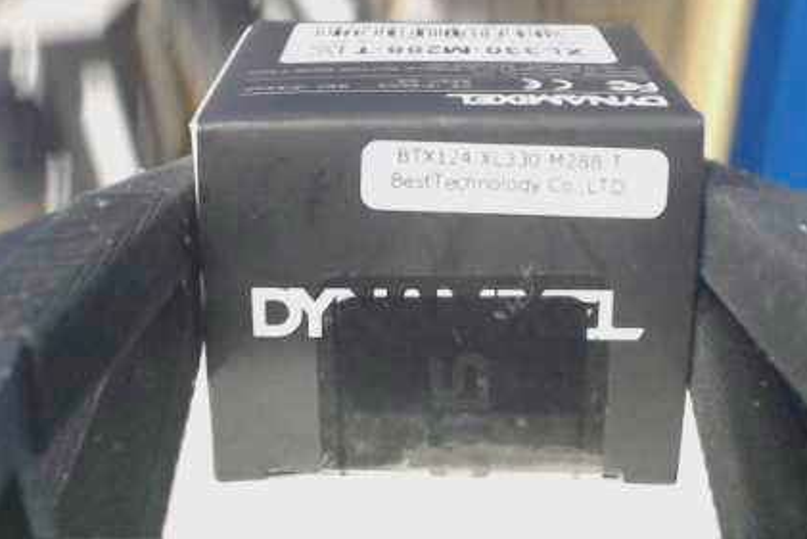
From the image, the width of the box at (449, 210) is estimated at 5.2cm.
